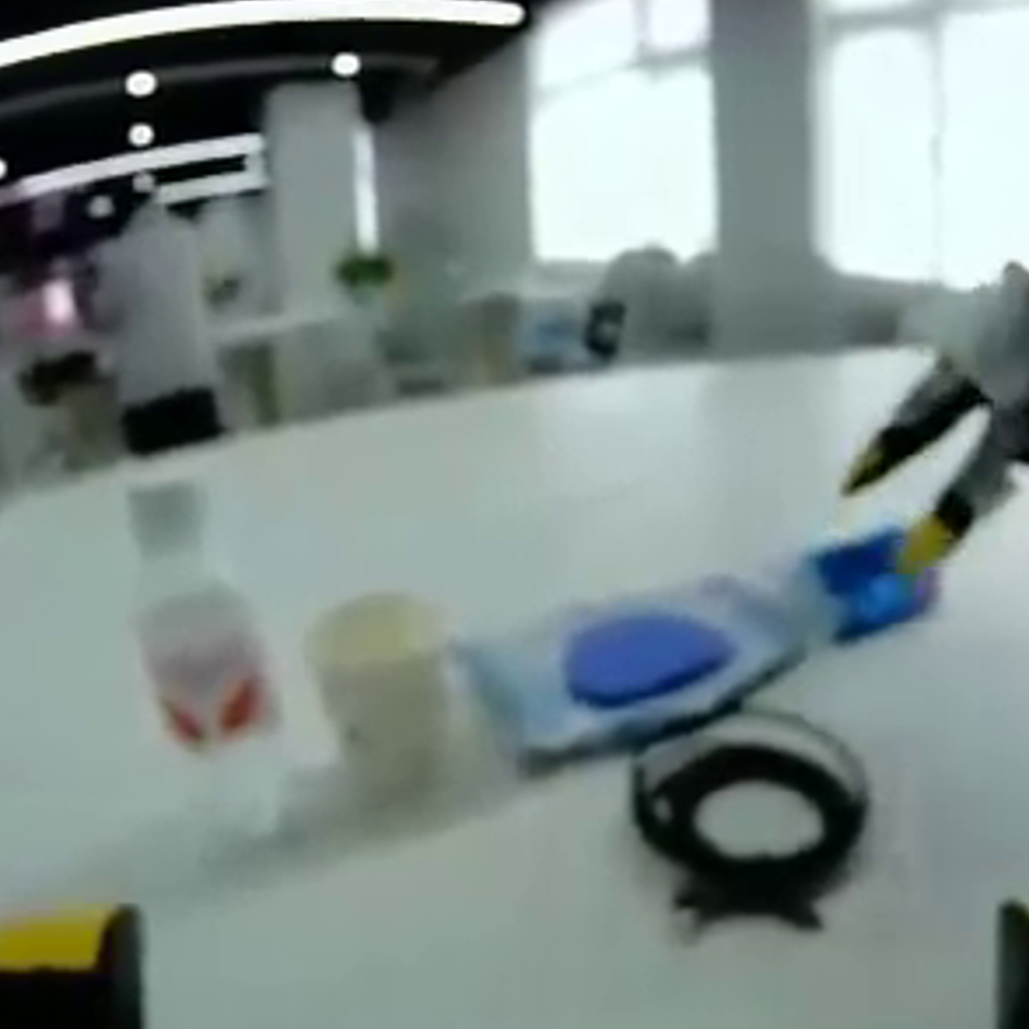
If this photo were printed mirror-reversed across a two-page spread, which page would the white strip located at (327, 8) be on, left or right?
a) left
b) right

b) right

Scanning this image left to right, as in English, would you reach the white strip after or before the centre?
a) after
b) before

b) before

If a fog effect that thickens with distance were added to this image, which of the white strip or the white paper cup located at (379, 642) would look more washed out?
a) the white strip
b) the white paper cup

a) the white strip

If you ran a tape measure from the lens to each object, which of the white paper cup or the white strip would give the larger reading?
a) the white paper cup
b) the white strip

b) the white strip

